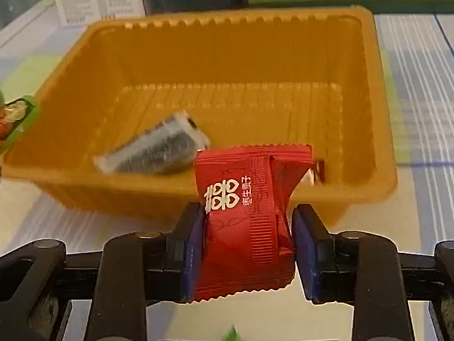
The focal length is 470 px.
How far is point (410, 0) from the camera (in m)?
0.529
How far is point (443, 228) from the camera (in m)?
0.282
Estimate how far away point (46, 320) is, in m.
0.070
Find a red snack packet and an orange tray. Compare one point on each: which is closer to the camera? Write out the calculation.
Red snack packet: at (248, 185), depth ≈ 14.2 cm
Orange tray: at (261, 76), depth ≈ 42.7 cm
Comparison: 14.2 < 42.7
Closer: red snack packet
